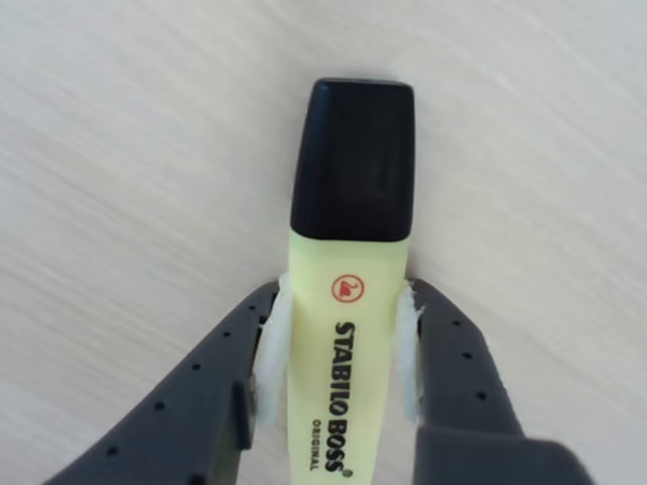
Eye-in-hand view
the spot at pixel (x=143, y=142) to the yellow pen at (x=343, y=375) dist - 9.9 centimetres
the yellow pen at (x=343, y=375) depth from viewpoint - 11.8 centimetres
estimated depth of the spot at pixel (x=98, y=244) - 12.3 centimetres
the spot at pixel (x=416, y=153) distance to camera - 10.6 centimetres
estimated 3D distance, the spot at pixel (x=330, y=347) to the spot at pixel (x=98, y=244) - 8.7 centimetres
depth of the spot at pixel (x=534, y=311) - 12.1 centimetres
